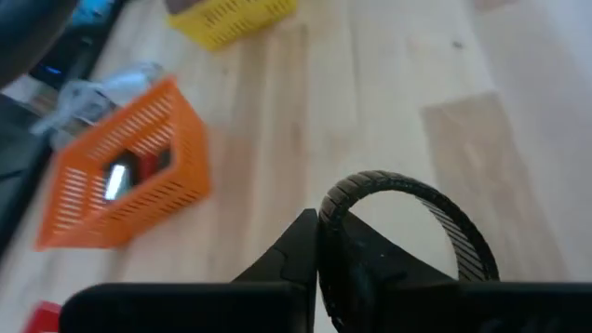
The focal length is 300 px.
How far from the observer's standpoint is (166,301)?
0.112 ft

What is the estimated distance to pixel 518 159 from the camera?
17.1 cm

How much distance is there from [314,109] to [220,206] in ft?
0.374

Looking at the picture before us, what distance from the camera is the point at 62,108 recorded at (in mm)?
372

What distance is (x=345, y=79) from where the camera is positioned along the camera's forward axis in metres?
0.257

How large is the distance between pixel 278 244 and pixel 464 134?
0.166 m

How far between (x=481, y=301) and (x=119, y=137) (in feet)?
1.108

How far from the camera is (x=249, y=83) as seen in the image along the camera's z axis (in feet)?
1.026

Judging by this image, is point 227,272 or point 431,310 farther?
point 227,272

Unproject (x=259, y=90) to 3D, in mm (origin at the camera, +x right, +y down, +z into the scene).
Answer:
(-37, -75, 301)

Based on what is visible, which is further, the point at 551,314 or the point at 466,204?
the point at 466,204

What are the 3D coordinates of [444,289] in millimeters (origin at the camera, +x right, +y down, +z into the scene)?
(19, 16, 38)

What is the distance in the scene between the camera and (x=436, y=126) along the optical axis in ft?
0.663

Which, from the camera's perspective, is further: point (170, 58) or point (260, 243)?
point (170, 58)

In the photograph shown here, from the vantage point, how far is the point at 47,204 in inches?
10.49

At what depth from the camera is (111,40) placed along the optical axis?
55.4 centimetres

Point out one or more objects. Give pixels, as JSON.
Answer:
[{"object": "black band ring", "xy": [418, 227]}]

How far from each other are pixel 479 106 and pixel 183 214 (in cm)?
24.5
